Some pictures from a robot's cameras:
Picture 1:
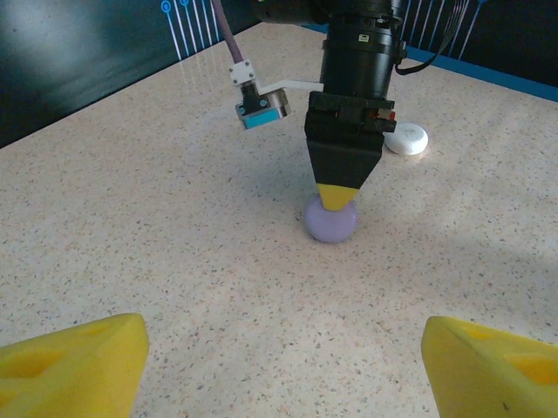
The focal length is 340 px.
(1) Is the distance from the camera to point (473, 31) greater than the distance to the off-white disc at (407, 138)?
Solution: yes
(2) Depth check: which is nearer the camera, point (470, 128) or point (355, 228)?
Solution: point (355, 228)
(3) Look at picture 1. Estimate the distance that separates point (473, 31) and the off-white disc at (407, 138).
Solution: 29.4 centimetres
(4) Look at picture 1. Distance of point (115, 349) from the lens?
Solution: 7.6 centimetres
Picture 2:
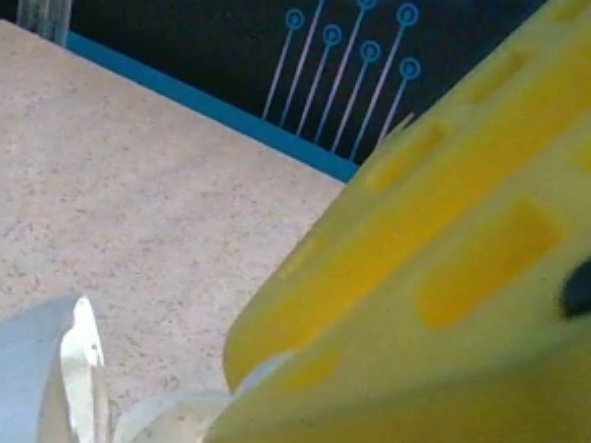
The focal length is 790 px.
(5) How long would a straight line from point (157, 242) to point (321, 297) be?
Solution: 45.5 centimetres
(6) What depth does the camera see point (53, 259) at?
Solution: 47.1 centimetres
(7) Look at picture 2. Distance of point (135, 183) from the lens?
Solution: 57.4 centimetres
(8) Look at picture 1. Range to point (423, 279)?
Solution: 29.8 centimetres
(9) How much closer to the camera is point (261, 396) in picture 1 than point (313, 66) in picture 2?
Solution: 47.7 centimetres
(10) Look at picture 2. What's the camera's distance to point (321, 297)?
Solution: 7.5 centimetres
